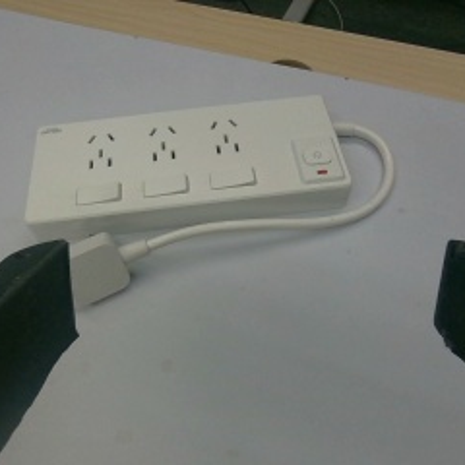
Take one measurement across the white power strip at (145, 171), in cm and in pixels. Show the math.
Real size ≈ 20.8 cm
Edge pixels: (32, 184), (340, 150)
Size in the image = √((340 - 32)² + (184 - 150)²) = 310 px
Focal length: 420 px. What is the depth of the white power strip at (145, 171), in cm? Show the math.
Distance from the camera = focal length × real size / size in the image = 420 × 20.8 / 310 = 28.2 cm
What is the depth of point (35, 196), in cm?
27.8
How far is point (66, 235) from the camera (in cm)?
28.0
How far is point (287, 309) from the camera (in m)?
0.255
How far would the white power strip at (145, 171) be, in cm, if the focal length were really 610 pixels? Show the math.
Distance from the camera = focal length × real size / size in the image = 610 × 20.8 / 310 = 40.9 cm
